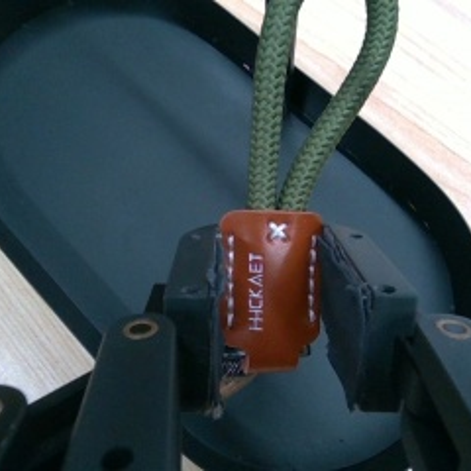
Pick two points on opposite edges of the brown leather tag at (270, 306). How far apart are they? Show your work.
Actual span ≈ 3.6 cm
Opposite edges: (270, 212), (270, 369)
Apparent span = 369 - 212 = 157 px
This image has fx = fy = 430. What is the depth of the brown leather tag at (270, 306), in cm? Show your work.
Distance from the camera = focal length · actual span / apparent span = 430 · 3.6 / 157 = 9.9 cm
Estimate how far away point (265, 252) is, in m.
0.099
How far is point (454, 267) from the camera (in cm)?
19.2
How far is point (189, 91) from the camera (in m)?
0.232
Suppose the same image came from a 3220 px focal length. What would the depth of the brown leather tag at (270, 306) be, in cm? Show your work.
Distance from the camera = focal length · actual span / apparent span = 3220 · 3.6 / 157 = 73.8 cm
